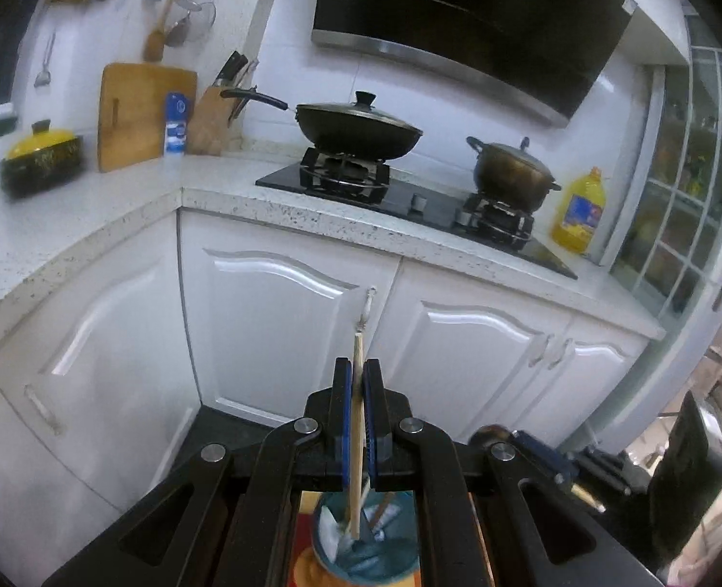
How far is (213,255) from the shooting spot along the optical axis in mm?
545

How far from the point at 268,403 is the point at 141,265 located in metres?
0.527

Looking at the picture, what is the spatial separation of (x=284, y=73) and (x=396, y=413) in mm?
1105

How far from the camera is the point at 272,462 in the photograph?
65 millimetres

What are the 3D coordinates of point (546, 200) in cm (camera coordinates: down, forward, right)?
(-36.3, 95.8, 72.5)

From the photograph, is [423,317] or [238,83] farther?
[238,83]

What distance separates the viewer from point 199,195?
1.507 feet

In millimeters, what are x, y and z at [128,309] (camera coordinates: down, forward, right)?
(26, 403, -405)

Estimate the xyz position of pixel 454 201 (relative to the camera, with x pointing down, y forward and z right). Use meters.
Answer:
(-0.290, 0.874, 0.294)

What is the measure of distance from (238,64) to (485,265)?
2.791ft

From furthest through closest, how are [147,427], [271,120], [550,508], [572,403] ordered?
[271,120]
[572,403]
[147,427]
[550,508]

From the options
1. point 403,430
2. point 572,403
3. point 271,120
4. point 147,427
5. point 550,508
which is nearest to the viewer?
point 550,508

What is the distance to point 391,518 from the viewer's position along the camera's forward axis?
24.2cm

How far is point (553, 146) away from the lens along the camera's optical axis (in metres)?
0.851

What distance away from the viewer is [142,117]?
0.512 m

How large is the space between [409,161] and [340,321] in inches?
25.93

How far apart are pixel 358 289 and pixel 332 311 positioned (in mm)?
75

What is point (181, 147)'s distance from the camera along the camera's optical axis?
67.2 cm

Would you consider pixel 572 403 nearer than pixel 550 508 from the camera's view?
No

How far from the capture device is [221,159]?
715mm

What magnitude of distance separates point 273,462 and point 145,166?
2.579 ft

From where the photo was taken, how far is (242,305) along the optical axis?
1.982 feet

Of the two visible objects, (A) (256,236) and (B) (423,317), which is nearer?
(A) (256,236)
